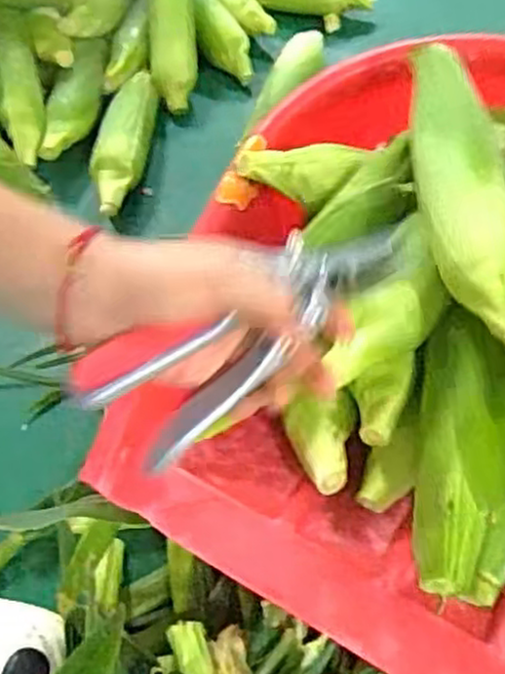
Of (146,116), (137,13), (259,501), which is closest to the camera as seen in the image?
(259,501)

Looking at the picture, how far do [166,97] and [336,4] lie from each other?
0.286 meters

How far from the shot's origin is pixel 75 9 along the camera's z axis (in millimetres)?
895

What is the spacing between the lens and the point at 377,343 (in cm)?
46.0

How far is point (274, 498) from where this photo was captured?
0.524 metres

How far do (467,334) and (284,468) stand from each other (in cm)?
16.5

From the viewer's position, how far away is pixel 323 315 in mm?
397

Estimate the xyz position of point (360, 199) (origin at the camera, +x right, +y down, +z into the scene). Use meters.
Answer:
(0.072, -0.093, 0.513)

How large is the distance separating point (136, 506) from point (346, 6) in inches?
30.89

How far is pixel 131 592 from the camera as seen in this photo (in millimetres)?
581

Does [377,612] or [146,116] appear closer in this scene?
[377,612]

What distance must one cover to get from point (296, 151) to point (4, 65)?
48.5cm

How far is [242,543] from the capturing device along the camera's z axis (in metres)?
0.484

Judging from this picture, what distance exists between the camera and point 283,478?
21.19 inches

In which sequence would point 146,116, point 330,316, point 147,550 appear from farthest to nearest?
point 146,116 → point 147,550 → point 330,316

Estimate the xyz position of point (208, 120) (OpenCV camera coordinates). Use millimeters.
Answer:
(-55, -266, 931)

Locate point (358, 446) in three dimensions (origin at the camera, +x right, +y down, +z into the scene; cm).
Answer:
(7.4, 7.7, 53.1)

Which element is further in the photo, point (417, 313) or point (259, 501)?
point (259, 501)

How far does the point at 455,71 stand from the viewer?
0.510 meters

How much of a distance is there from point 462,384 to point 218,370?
0.159m

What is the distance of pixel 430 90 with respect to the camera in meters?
0.511

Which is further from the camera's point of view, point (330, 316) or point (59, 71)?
point (59, 71)

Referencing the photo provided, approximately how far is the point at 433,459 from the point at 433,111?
0.232 meters
